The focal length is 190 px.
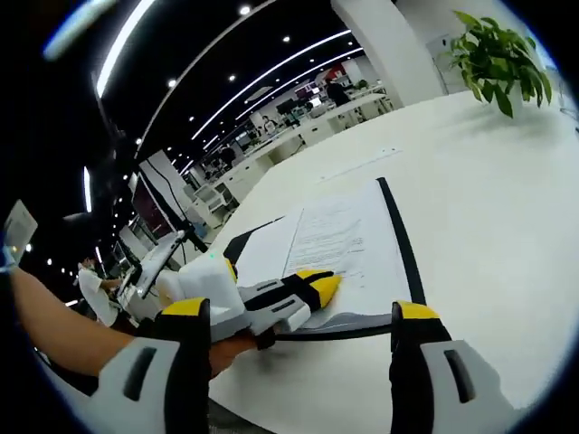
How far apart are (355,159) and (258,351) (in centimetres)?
54.8

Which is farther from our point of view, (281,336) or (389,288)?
(281,336)

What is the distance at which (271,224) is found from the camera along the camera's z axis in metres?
0.50

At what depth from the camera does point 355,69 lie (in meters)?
4.79

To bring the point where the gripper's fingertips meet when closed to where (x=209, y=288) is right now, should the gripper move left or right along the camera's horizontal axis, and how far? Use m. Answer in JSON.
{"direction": "left", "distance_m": 0.075}

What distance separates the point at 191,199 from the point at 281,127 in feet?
11.75

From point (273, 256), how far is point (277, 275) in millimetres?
63

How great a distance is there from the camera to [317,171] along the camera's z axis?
2.114ft

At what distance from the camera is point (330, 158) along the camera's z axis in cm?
67.9

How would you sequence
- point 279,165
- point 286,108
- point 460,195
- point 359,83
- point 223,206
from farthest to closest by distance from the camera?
point 286,108 → point 359,83 → point 223,206 → point 279,165 → point 460,195

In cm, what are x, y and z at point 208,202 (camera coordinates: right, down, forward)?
(-163.0, -36.6, 324.8)

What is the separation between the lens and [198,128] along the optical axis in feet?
15.90

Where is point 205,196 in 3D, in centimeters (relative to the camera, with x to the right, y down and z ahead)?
(-167.1, -46.3, 320.6)

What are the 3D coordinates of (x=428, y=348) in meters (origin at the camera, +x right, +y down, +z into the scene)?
(0.078, 0.075, 0.074)

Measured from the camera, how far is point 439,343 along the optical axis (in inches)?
2.92

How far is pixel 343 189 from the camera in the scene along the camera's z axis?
1.441 ft

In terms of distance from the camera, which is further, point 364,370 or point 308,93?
point 308,93

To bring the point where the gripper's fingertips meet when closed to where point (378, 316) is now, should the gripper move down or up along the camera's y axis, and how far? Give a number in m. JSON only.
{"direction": "down", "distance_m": 0.034}

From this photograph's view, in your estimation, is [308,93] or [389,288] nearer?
[389,288]

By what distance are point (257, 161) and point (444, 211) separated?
2669mm

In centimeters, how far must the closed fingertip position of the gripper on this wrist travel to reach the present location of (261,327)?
6.0

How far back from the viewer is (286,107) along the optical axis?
5104 mm

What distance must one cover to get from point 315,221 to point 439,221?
0.23 m

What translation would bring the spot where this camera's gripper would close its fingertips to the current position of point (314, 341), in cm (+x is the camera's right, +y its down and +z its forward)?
(1.6, 7.8, 6.7)

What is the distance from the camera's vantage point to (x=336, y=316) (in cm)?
18.9

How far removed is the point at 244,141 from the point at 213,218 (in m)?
3.14

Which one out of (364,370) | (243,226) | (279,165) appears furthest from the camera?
(279,165)
